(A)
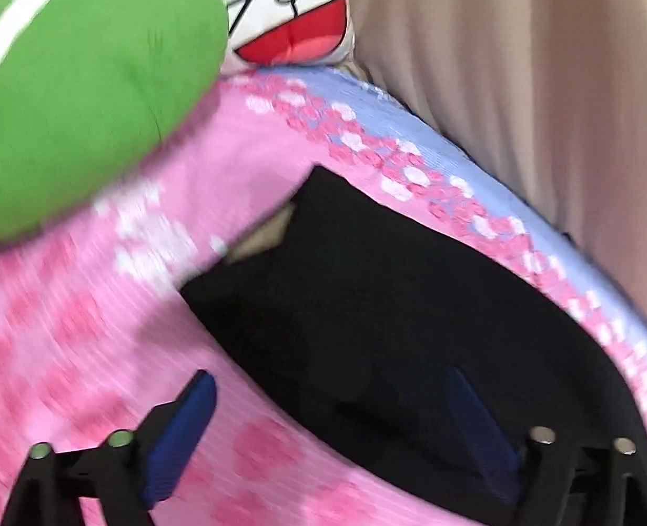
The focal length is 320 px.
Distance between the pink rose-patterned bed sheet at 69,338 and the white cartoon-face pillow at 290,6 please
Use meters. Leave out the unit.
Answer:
0.428
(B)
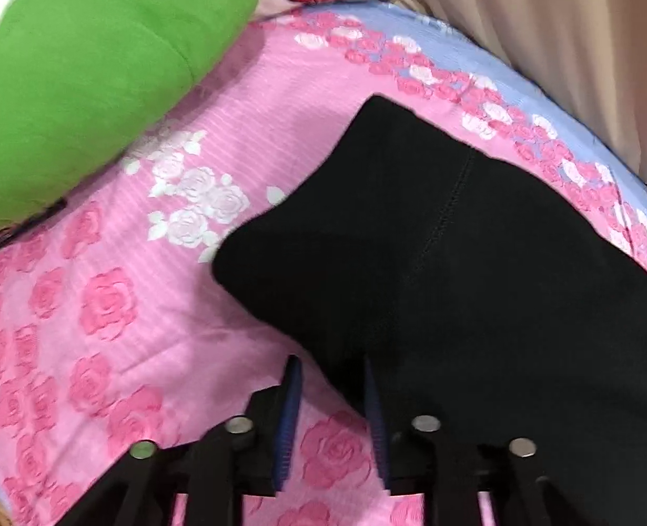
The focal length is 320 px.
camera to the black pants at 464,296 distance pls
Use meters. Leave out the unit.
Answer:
0.149
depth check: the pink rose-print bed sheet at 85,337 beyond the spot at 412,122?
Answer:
No.
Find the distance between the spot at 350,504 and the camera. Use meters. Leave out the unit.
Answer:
0.117
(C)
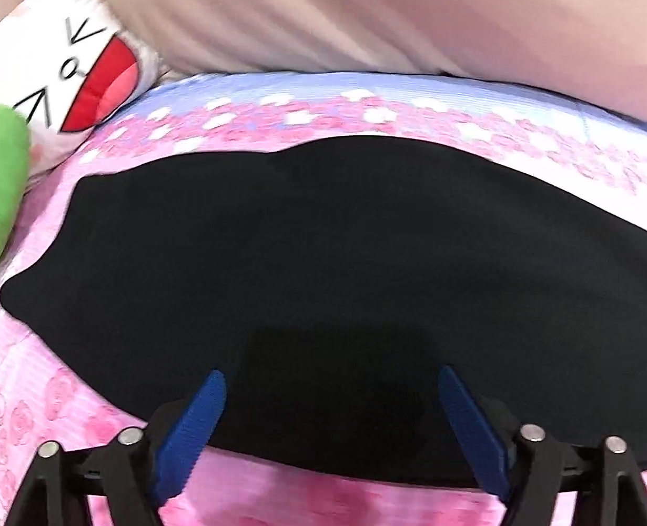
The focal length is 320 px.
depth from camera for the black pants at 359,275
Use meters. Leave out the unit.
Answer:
0.175
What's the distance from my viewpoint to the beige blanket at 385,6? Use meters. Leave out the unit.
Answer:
0.294
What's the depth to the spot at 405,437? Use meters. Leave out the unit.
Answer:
0.125
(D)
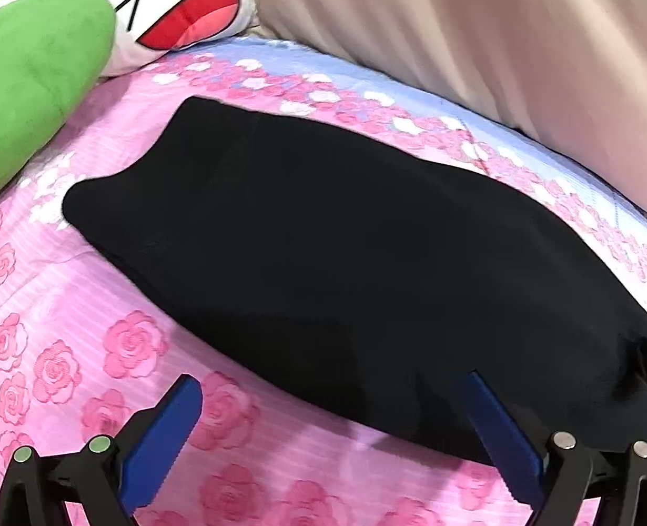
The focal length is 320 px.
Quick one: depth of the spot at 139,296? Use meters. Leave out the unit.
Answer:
0.156
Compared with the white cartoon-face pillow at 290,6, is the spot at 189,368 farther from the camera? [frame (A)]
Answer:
No.
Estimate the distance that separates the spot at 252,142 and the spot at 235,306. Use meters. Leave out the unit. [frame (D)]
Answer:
0.122
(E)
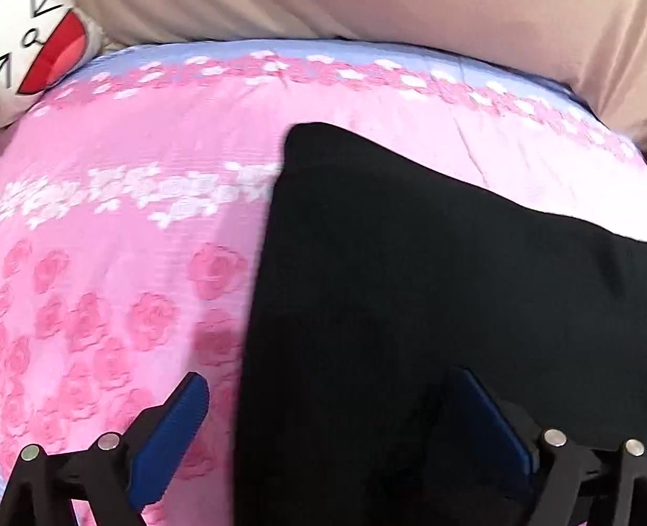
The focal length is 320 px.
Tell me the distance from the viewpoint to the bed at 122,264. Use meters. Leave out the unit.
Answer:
0.182
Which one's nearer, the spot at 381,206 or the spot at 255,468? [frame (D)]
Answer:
spot at 255,468
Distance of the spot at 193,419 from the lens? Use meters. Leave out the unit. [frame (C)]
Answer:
0.084
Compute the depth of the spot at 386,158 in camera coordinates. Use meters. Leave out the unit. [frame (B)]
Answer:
0.175
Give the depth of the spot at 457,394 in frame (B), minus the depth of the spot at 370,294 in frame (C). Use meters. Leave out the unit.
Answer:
-0.032
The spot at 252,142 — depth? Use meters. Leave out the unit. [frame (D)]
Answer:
0.214
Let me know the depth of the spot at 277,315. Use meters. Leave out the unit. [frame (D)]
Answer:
0.155
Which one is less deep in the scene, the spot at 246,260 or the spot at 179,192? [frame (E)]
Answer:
spot at 246,260
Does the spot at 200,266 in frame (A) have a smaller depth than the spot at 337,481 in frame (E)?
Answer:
No.
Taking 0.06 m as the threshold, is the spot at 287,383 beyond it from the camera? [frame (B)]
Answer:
Yes.
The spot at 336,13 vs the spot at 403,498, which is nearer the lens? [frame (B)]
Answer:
spot at 403,498
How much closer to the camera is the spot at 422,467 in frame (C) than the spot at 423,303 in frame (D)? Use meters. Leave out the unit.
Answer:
0.053
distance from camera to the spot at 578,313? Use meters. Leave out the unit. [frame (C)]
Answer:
0.146
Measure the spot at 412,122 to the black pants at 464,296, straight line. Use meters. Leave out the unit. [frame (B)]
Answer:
0.111
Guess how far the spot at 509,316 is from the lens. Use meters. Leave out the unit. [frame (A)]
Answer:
0.257
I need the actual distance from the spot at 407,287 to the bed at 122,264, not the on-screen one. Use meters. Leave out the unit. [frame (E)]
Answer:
0.176
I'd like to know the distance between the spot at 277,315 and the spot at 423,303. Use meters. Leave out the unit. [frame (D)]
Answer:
0.078
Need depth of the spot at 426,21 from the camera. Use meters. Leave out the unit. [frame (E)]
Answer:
0.380
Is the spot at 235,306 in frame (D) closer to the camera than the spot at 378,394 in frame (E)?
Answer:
No.
